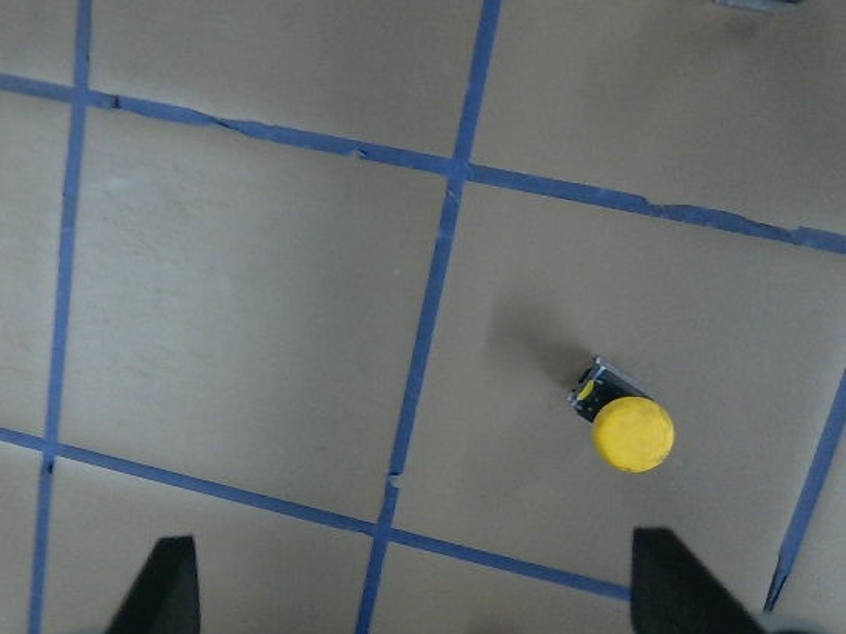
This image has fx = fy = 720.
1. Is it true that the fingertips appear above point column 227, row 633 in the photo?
yes
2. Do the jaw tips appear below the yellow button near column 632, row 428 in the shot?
yes
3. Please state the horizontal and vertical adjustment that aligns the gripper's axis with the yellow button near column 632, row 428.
right: 121 mm / down: 29 mm
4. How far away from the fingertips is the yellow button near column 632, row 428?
223 mm
